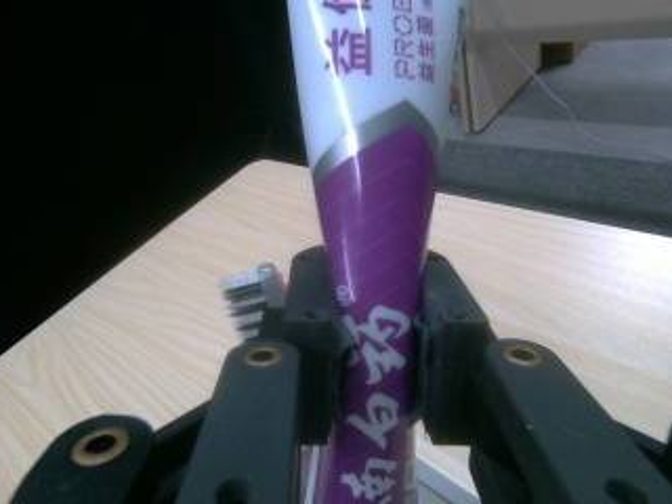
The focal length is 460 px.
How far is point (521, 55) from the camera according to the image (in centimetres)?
180.2

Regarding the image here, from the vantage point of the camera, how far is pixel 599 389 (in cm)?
26.5

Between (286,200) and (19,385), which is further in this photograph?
(286,200)

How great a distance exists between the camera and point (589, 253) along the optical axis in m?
0.34

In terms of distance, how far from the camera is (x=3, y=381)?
0.40m

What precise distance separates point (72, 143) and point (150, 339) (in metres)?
0.33

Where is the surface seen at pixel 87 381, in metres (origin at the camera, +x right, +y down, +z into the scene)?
(-0.209, 0.109, 0.374)

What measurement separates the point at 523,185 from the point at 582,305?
49.65 inches

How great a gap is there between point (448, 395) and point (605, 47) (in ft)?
7.82

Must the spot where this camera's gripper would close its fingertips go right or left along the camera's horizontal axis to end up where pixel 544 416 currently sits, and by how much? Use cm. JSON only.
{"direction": "right", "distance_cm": 2.2}

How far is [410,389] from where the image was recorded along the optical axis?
0.281 feet

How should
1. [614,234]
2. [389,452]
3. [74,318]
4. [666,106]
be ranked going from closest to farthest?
[389,452] → [614,234] → [74,318] → [666,106]

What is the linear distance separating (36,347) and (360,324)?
0.45m

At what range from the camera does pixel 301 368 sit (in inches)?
2.77

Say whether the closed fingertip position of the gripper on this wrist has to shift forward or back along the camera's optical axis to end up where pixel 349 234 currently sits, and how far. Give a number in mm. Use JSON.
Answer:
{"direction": "back", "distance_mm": 27}

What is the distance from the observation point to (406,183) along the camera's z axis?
85 millimetres

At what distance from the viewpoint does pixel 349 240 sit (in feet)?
0.28

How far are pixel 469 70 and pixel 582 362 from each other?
1.53 metres

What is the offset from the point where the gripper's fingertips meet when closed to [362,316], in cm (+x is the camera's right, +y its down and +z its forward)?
(-0.1, 0.3, -2.8)

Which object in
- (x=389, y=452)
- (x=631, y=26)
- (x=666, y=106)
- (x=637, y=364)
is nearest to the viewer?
(x=389, y=452)

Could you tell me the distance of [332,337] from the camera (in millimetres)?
77

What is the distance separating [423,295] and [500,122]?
183.5cm

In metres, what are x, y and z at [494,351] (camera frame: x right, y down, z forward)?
(0.026, 0.016, 0.075)

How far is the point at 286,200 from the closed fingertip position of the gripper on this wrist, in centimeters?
39.6

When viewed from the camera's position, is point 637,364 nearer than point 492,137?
Yes

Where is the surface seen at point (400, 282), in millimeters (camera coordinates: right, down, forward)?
(12, 6, 85)
